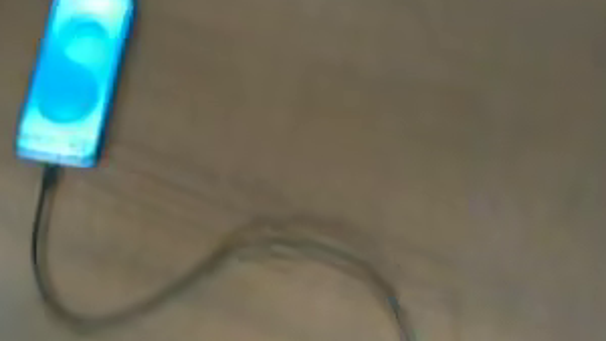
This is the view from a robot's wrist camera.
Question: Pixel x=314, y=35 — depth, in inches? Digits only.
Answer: 22

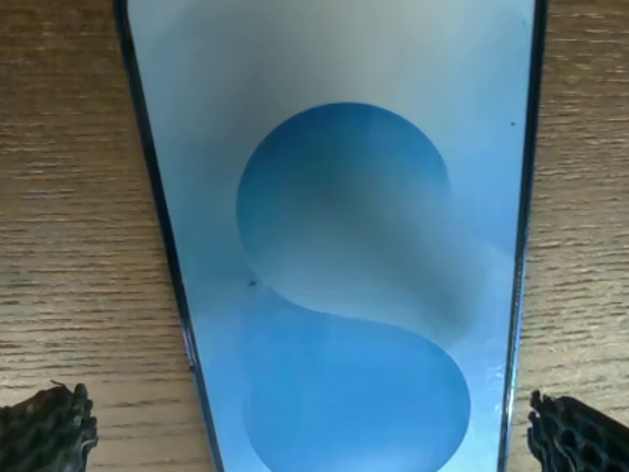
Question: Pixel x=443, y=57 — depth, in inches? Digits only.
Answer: 4

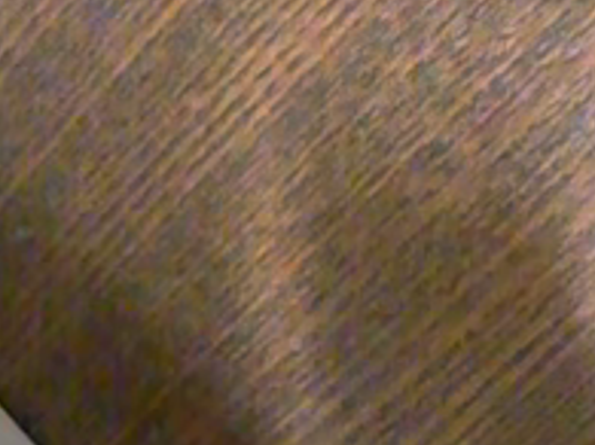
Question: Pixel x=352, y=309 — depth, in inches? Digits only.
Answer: 4

